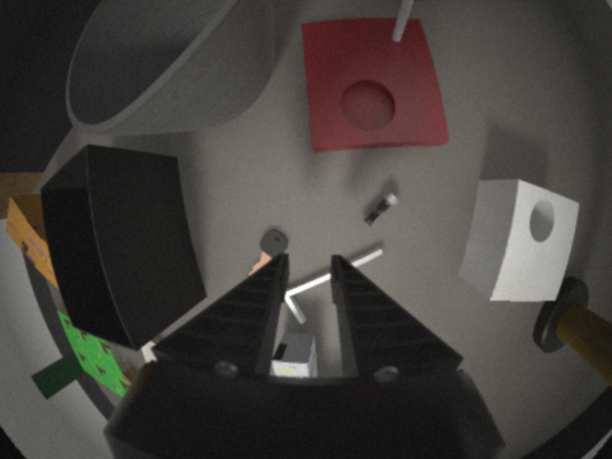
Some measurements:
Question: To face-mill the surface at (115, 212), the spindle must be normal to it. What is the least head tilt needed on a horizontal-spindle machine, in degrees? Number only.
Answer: 0

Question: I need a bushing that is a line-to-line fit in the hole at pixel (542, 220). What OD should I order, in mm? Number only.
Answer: 29

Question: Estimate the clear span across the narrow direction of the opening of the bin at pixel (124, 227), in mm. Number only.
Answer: 110

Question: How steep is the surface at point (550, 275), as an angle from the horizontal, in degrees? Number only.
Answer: 0

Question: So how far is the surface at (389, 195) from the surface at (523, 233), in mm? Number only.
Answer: 96

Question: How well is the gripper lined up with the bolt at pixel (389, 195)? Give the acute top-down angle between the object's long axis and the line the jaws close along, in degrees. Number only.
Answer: 47

